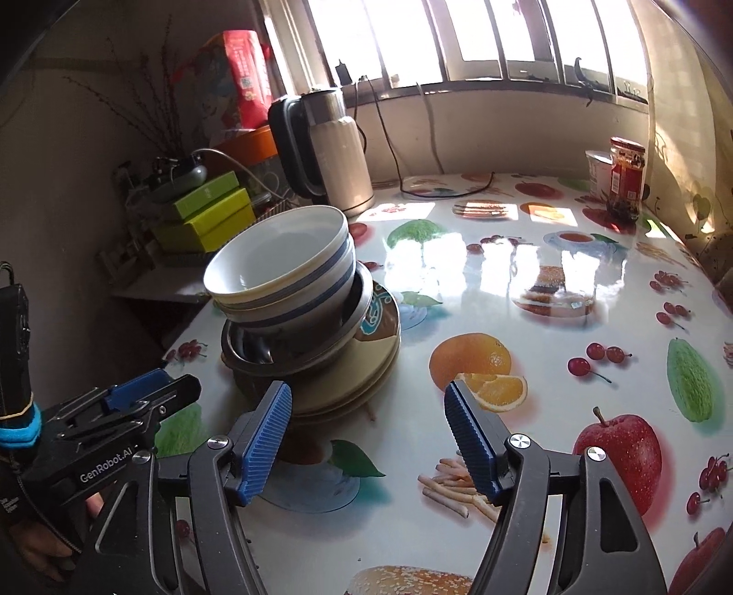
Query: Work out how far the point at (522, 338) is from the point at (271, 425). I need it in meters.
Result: Close to 0.201m.
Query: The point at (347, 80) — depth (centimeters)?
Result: The depth is 53.9cm.
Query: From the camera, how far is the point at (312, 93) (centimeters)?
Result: That's 34.8cm.
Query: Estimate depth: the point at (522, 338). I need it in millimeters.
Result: That's 208mm.
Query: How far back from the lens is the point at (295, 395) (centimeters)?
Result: Roughly 18.3cm from the viewpoint.
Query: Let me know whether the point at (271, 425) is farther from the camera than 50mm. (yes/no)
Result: Yes
